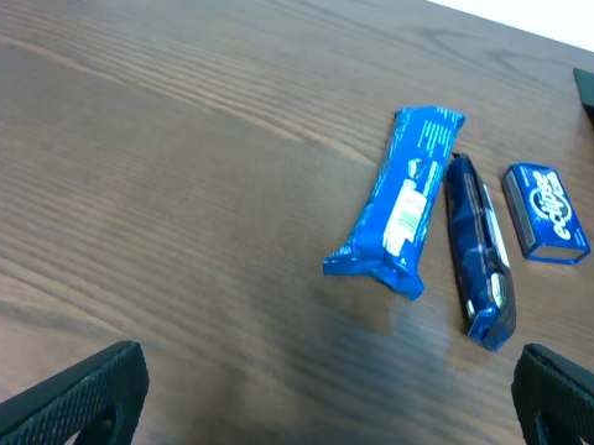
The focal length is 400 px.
Could you tell me how far to the left or right the small blue Eclipse box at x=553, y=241 is from the fingers, in cm?
=> 15.1 to the right
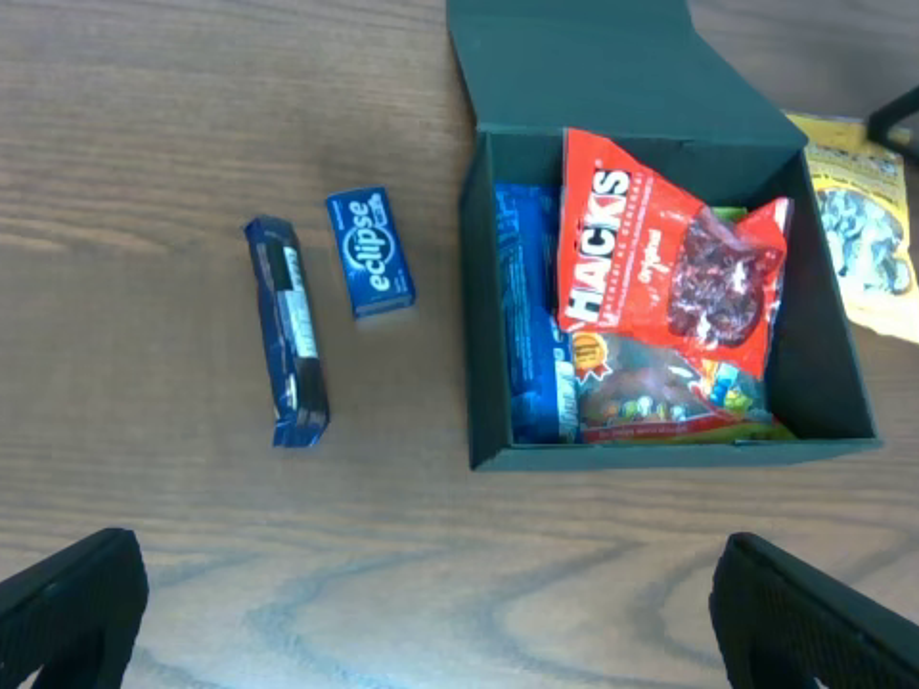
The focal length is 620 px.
Could you tell me how far to the left or right the gummy packet at x=669, y=276 is from the fingers, in cm?
=> 13.7 to the right
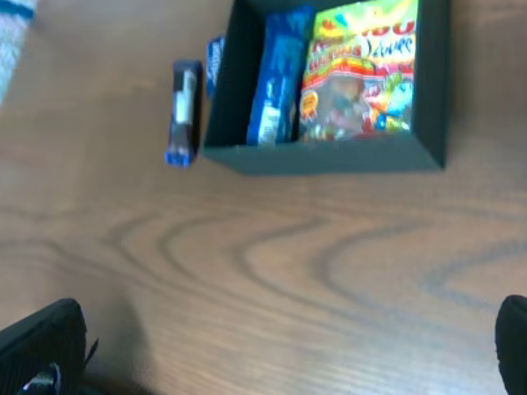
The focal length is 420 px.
Could you tell me how far to the left or right the blue packet at x=281, y=67 is from the fingers, in cm?
=> 0.6 to the left
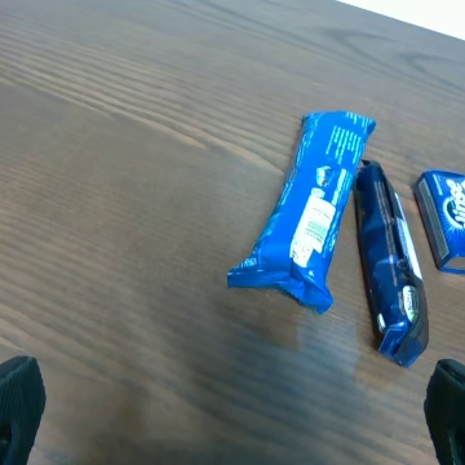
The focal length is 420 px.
Could you tell me how far to the left or right the blue packet at x=287, y=262 is from the fingers, in cm?
=> 2.9 to the right
